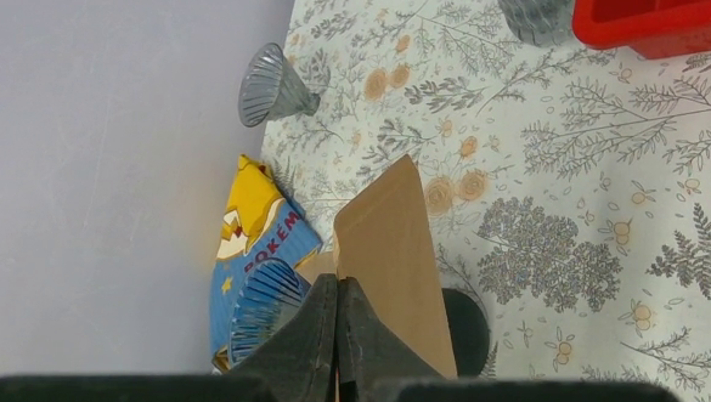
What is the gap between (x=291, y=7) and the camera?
879mm

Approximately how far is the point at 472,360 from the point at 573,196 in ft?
0.506

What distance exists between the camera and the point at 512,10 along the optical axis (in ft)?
1.405

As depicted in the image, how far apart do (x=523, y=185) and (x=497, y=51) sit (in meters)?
0.136

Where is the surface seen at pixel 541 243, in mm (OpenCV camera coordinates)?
(148, 34, 420)

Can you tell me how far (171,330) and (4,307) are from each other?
22.9cm

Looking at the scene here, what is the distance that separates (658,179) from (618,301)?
0.089 m

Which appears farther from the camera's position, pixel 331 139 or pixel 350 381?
pixel 331 139

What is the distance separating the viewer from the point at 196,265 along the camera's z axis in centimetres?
81.1

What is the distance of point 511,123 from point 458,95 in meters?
0.074

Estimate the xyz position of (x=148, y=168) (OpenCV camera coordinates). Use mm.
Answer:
(-299, -47, 754)

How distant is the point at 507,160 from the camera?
46.2cm

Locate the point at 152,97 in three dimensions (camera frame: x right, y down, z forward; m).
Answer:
(-0.291, -0.148, 0.750)

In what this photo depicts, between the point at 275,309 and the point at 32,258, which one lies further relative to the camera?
the point at 32,258

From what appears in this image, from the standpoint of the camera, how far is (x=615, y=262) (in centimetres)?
37.4

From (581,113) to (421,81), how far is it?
0.631ft

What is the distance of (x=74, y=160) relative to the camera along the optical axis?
2.269 ft

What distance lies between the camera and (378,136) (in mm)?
602

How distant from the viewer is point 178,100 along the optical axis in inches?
30.48

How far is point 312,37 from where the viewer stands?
762 mm

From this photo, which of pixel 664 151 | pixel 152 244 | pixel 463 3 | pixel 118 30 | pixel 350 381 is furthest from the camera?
pixel 152 244

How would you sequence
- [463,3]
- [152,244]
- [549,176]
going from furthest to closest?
[152,244], [463,3], [549,176]

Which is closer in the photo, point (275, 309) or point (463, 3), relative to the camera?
point (275, 309)
